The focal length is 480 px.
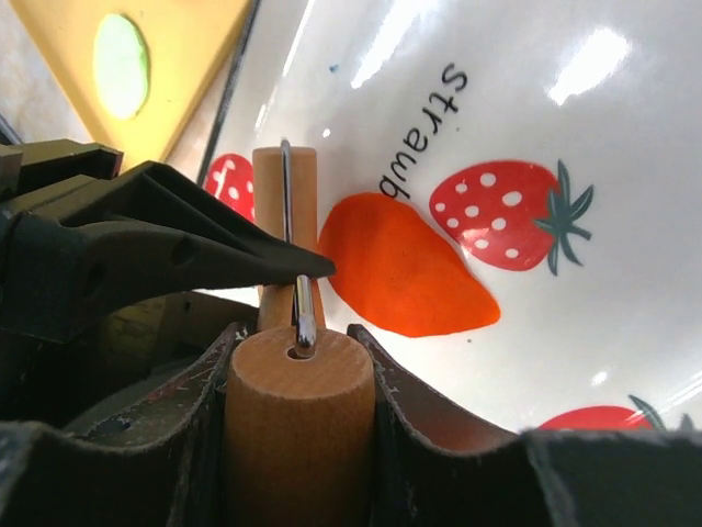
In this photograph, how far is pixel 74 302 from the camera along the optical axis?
0.082 metres

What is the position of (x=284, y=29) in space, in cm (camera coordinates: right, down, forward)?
(-3.3, -11.7, 23.4)

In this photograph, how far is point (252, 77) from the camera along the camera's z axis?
254 mm

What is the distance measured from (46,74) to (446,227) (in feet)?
1.226

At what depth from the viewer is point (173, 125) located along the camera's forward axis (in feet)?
0.989

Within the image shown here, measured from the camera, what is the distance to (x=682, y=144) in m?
0.163

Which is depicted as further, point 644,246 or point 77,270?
point 644,246

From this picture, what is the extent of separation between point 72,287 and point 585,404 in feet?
0.667

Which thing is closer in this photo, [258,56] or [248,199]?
[258,56]

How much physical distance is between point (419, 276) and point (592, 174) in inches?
3.36

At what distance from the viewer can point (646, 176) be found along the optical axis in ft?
0.561

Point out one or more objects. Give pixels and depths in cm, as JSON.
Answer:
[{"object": "dough", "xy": [403, 269], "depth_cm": 23.5}]

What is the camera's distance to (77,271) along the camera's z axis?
81 millimetres

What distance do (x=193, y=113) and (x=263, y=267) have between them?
7.10 inches

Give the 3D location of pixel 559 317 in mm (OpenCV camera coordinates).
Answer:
(86, 23, 203)

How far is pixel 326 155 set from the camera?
24.3cm

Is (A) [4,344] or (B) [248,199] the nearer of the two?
(A) [4,344]

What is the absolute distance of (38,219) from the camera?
81mm
